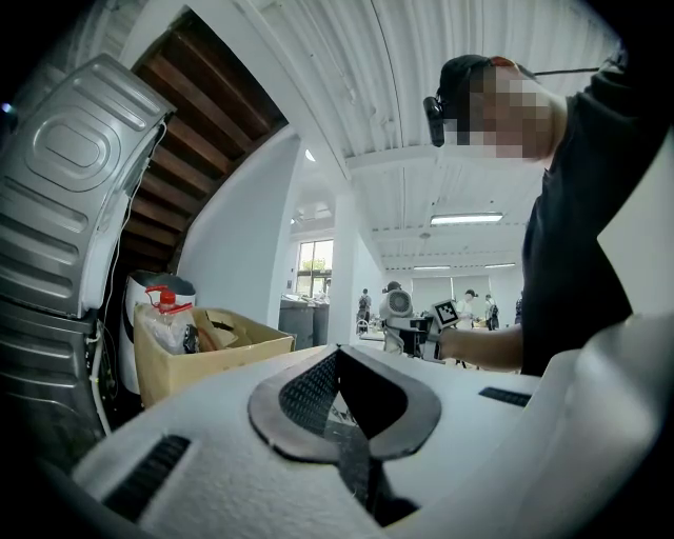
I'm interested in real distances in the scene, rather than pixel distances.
1. Work out how far pixel (221, 285) is from pixel (309, 140).
142.4 cm.
2. Estimate how far pixel (263, 182) lies from pixel (430, 205) in the physical scene.
229.2 cm.
3. How far is pixel (291, 340) from me, looking through this camera?
67.7 cm.
4. how far apart pixel (395, 260) and pixel (395, 138)
331.7 cm.
5. Next: pixel (430, 205) or pixel (263, 182), which is closer to the camera?
Pixel (263, 182).
6. What's the camera's distance to pixel (395, 260)?
426.3 cm.
7. Ranking pixel (221, 285) and pixel (395, 138) by distance from the camera, which comes out farther?
Pixel (395, 138).
8. does pixel (309, 140) sit further than 200 cm away from the lens
No.
